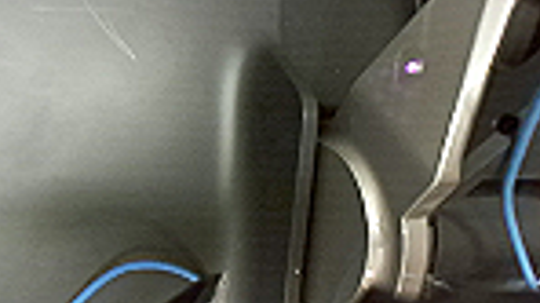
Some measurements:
For this image, determine the depth of pixel <209, 16>. [m]
About 0.213 m.
is pixel <173, 275> nearer to camera compared to pixel <249, 49>
(yes/no)
Yes.
Ranking pixel <27, 100> and pixel <144, 82> by distance from the camera, which comes out farther?
Pixel <144, 82>.
I'd like the distance from the camera to pixel <34, 45>. [m]
About 0.164 m.
